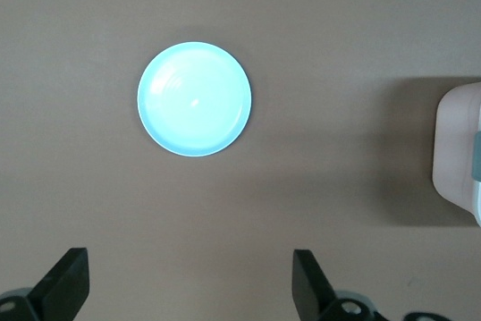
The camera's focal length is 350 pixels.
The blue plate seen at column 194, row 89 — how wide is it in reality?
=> 18.6 centimeters
